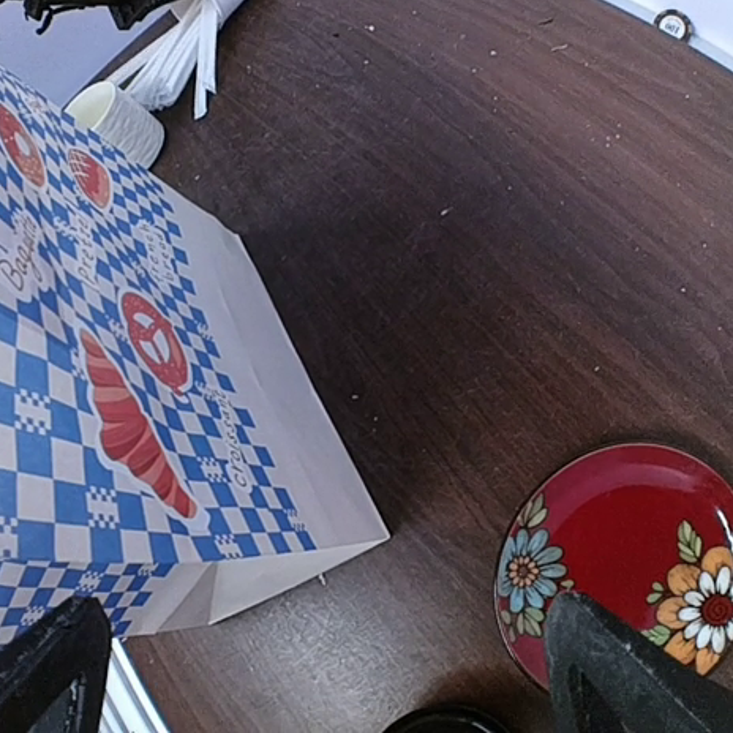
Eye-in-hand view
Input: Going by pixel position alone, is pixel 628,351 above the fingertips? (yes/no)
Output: Yes.
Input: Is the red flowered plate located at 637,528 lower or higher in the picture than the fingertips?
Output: Higher.
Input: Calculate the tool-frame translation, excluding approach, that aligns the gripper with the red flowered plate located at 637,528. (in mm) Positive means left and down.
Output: (-183, 112)
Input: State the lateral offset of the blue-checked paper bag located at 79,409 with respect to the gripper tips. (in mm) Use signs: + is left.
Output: 72
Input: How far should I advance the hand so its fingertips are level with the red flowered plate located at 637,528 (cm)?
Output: 13.5
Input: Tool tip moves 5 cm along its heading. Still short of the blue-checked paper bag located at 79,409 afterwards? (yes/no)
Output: Yes.
